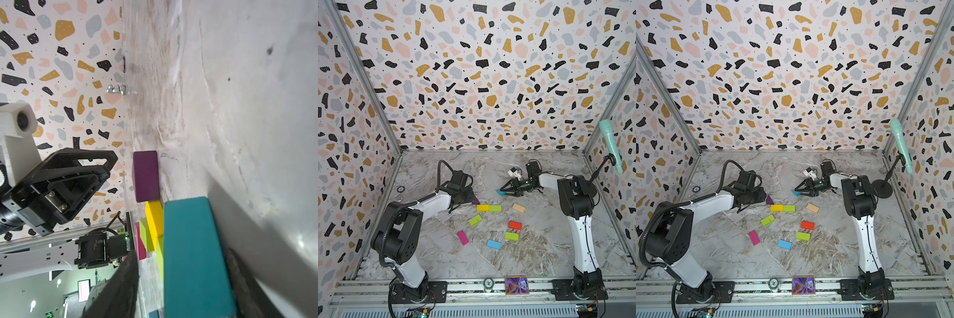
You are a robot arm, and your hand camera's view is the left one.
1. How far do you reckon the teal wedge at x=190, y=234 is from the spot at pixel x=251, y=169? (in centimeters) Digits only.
4.5
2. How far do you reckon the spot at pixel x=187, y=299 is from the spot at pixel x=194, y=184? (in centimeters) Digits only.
6.8
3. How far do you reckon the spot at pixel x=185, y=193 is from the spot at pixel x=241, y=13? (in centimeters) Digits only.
11.4
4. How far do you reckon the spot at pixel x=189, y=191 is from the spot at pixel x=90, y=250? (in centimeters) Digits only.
50.0
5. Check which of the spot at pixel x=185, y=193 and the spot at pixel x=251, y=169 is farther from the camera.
spot at pixel x=185, y=193
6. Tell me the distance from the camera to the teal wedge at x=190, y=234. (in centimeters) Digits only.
9.4
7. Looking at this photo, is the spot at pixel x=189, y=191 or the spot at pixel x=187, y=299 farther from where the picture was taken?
spot at pixel x=189, y=191
